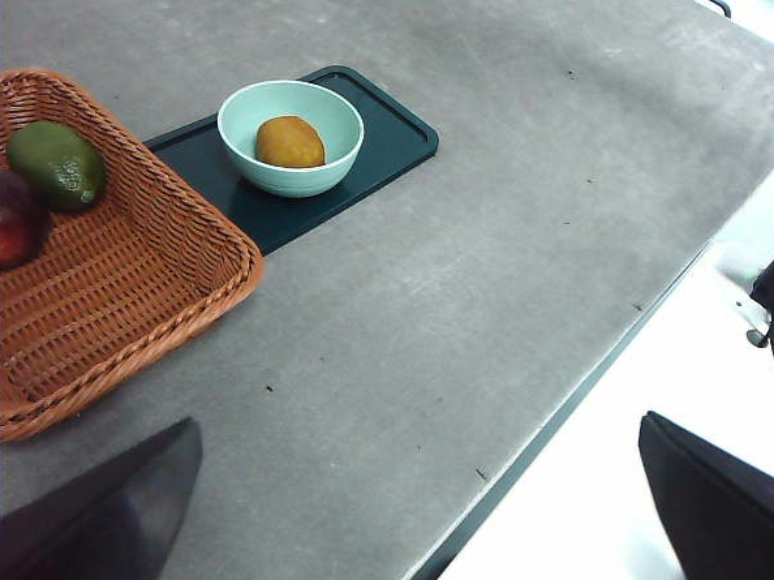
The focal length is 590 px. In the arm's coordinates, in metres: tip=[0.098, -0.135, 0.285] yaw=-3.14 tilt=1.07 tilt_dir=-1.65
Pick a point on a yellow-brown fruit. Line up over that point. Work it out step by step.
Yellow-brown fruit: at (289, 140)
Going straight down, the gripper lands: below the image
Error right in the image ≈ -0.085 m
Error up in the image ≈ 0.363 m
Image right, in the arm's axes = (cos(yaw), sin(yaw)) = (cos(-3.14), sin(-3.14)) = (-1.000, -0.002)
Image up, in the arm's axes = (-sin(yaw), cos(yaw)) = (0.002, -1.000)
Move = error right × image right + error up × image up = -0.085 × (-1.000, -0.002) + 0.363 × (0.002, -1.000) = (0.086, -0.363) m
Goal = tip + move = (0.098, -0.135) + (0.086, -0.363) = (0.184, -0.498) m
Distance to move = √(0.086² + (-0.363)²) = 0.373 m
Lined up before moving (within 0.02 m)? 0.373 ≥ 0.02, so no
